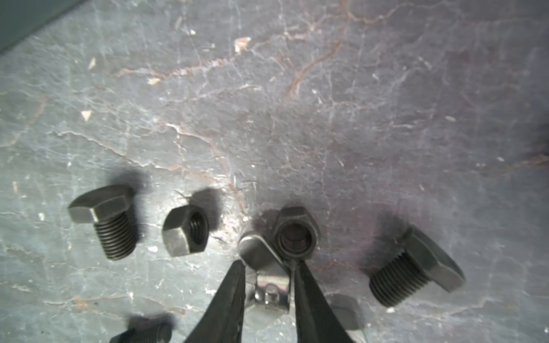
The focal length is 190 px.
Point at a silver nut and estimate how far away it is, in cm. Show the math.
Position in the image: (186, 230)
Edges: (180, 207), (190, 253)
Size in the image = sqrt((190 - 180)^2 + (253 - 207)^2) = 47 px
True size: about 2.0 cm
Distance from the camera = focal length * true size / size in the image = 190 * 2.0 / 47 = 8.1 cm
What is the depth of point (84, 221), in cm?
8.6
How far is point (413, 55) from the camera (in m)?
0.08
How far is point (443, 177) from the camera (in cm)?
8.8
